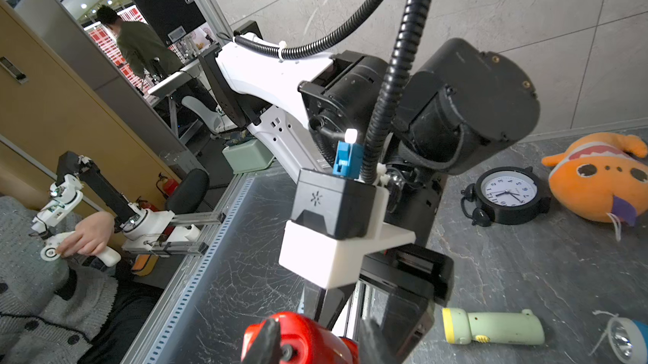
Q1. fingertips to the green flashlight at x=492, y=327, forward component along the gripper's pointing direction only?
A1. 17.8 centimetres

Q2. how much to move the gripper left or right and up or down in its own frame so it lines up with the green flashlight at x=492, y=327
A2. right 23.9 centimetres, down 24.5 centimetres

